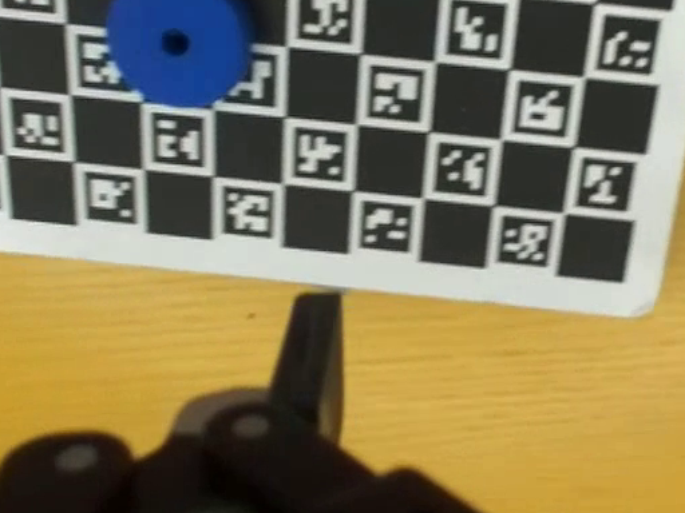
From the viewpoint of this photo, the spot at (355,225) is 28.4 centimeters away.
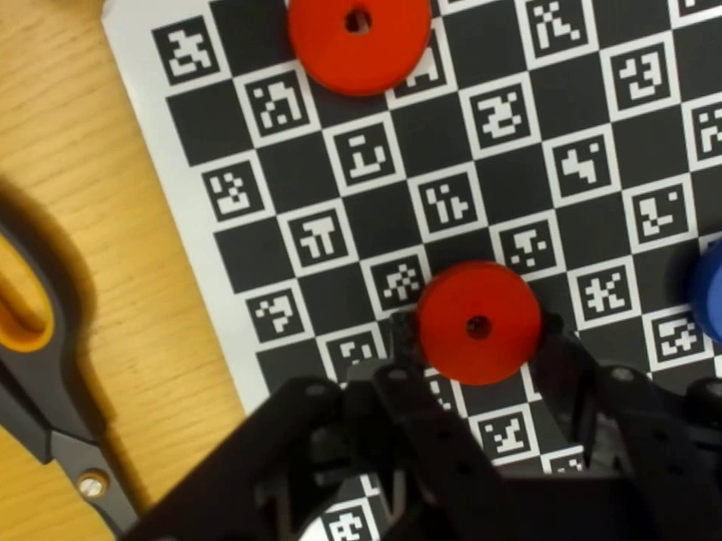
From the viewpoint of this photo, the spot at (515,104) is 15.5 centimeters away.
